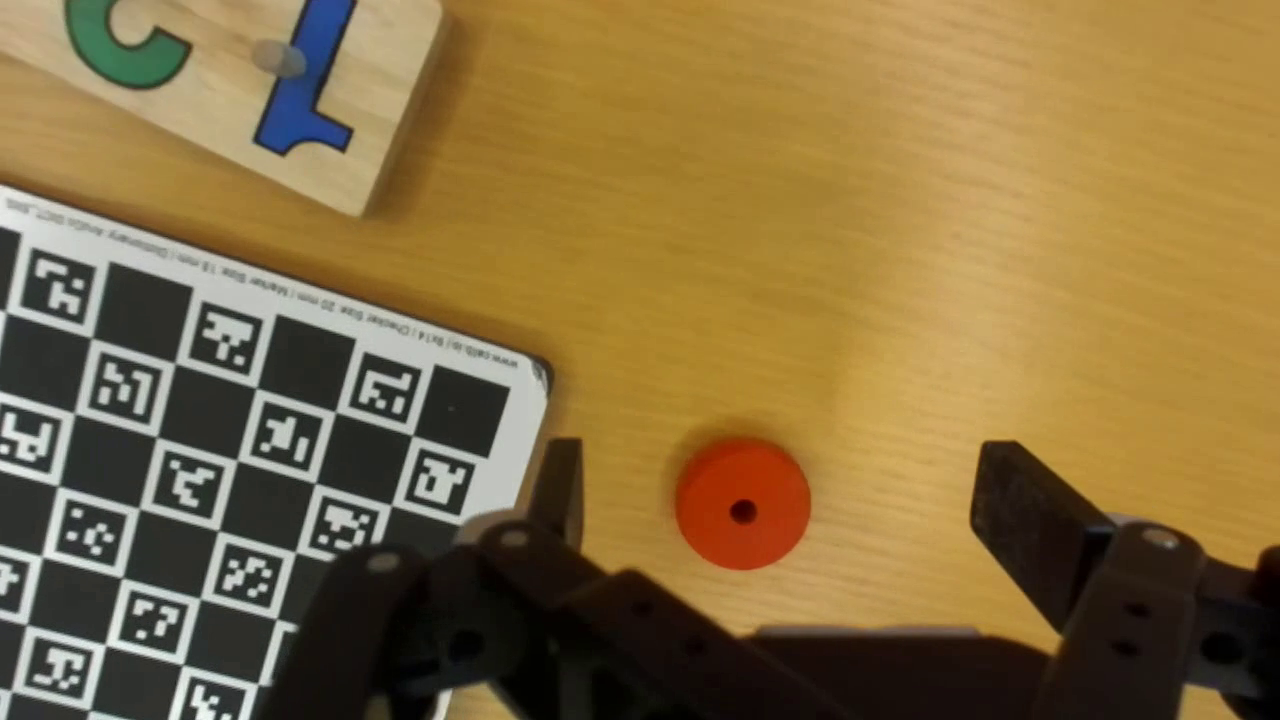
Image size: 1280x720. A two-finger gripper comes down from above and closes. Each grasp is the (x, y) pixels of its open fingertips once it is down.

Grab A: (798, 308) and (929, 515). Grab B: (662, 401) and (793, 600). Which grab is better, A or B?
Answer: B

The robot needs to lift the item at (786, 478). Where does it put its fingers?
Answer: [[642, 531], [841, 463]]

